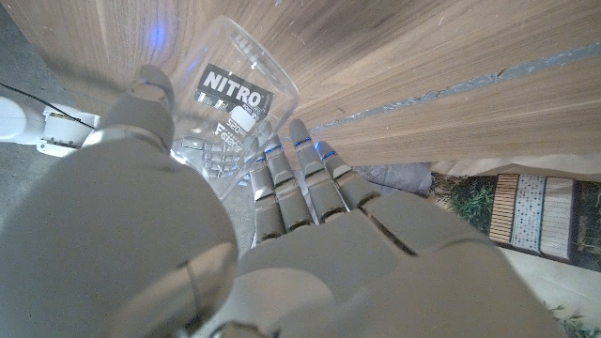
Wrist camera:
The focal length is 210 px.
depth of the spot at (71, 77)

17.9 inches.

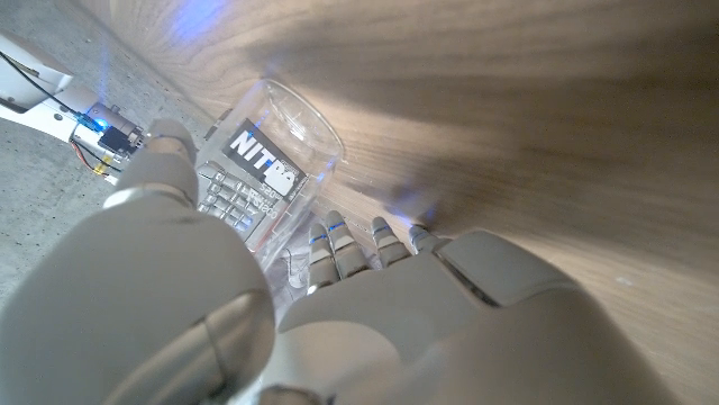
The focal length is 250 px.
depth of the spot at (123, 30)

12.1 inches.

